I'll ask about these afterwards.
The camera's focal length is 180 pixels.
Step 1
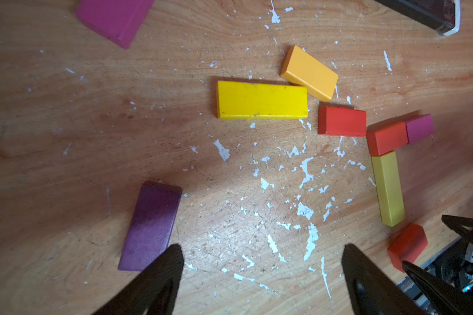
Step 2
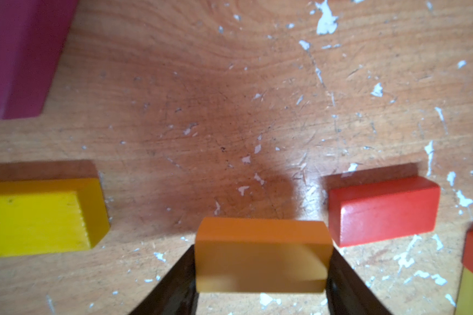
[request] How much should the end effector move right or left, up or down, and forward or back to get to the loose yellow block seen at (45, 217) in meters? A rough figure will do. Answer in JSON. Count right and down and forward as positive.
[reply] {"right_m": -0.10, "down_m": -0.03, "forward_m": 0.00}
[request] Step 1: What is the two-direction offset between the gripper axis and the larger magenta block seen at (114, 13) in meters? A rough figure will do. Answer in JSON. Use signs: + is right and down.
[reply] {"right_m": -0.10, "down_m": -0.11}
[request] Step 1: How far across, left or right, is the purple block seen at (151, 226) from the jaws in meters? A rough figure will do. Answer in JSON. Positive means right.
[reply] {"right_m": -0.08}
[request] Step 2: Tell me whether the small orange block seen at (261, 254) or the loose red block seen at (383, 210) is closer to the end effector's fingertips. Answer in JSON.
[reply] {"estimate": "small orange block"}
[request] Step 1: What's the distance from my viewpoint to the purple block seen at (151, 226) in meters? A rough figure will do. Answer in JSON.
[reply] {"estimate_m": 0.14}
